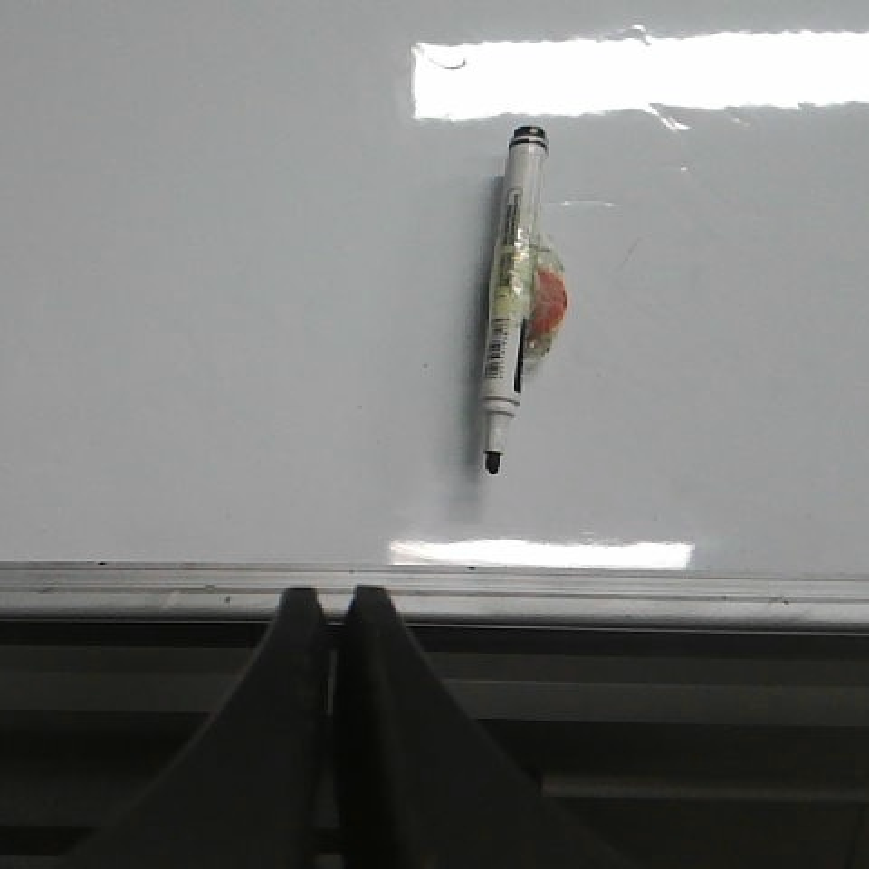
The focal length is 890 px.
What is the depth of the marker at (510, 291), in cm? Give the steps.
True size ≈ 13.3 cm
Endpoints: (490, 473), (529, 127)
Size in pixels = √((529 - 490)² + (473 - 127)²) = 348 px
Depth = focal length × true size / size in pixels = 890 × 13.3 / 348 = 34.0 cm
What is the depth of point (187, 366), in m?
0.346
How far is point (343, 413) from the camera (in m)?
0.342
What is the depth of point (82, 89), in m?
0.374
